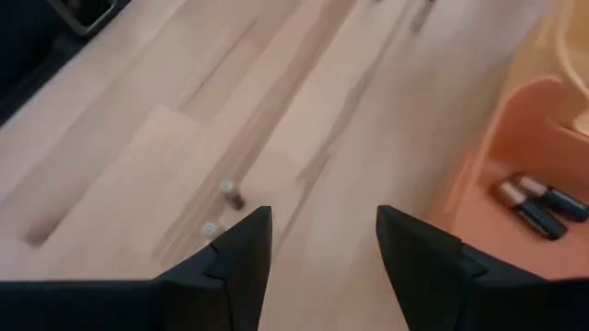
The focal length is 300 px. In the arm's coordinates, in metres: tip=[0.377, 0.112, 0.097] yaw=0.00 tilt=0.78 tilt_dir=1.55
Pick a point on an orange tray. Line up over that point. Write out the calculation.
Orange tray: at (515, 156)
Spot straight below the gripper: (308, 255)
Error right in the picture ≈ 0.140 m
Error up in the picture ≈ 0.062 m
Picture right, in the arm's axes = (cos(yaw), sin(yaw)) = (cos(0.00), sin(0.00)) = (1.000, 0.000)
Picture up, in the arm's axes = (-sin(yaw), cos(yaw)) = (0.000, 1.000)
Move = error right · picture right + error up · picture up = 0.140 · (1.000, 0.000) + 0.062 · (0.000, 1.000) = (0.140, 0.062) m
Target = tip + move = (0.377, 0.112) + (0.140, 0.062) = (0.517, 0.174) m
Distance to move = √(0.140² + 0.062²) = 0.153 m
Lined up before the move (within 0.02 m)? 0.153 ≥ 0.02, so no
